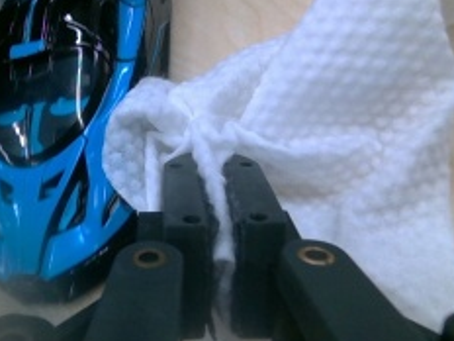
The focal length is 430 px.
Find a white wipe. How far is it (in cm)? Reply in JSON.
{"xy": [355, 126], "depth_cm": 9.2}
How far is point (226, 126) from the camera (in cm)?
9.6
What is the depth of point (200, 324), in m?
0.073
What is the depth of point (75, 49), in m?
0.119
